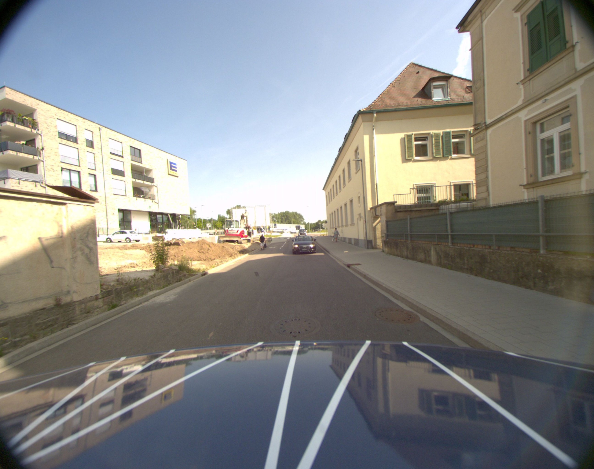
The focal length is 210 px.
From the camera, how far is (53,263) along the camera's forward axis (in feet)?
13.1

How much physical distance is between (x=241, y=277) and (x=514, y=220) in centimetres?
867

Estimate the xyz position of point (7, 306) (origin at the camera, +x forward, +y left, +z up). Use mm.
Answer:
(3341, 4651, -1116)

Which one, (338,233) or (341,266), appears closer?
(341,266)

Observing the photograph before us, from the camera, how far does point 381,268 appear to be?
8.07 m

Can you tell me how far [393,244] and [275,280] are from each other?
6338mm

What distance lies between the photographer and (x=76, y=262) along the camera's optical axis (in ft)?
14.2

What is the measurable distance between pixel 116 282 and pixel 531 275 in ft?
33.7

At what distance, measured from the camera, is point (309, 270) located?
9455mm

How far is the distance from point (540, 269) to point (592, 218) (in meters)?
1.09

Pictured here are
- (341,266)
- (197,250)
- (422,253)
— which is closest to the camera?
(422,253)

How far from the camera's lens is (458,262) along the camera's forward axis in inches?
239

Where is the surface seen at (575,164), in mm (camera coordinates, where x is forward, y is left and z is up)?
(5937, -7889, 2048)

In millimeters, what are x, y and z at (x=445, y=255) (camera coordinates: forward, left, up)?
(6583, -4649, -598)

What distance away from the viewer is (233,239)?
2057cm

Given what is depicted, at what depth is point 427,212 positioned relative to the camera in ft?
37.4

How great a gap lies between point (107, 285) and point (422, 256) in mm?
10270

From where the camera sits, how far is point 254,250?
20578 mm

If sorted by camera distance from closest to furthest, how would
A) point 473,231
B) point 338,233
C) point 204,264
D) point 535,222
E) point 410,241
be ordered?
point 535,222
point 473,231
point 410,241
point 204,264
point 338,233

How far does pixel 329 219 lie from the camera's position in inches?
1348

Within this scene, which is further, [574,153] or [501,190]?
[501,190]

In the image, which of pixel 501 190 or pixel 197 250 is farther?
pixel 197 250

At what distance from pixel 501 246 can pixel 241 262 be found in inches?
483
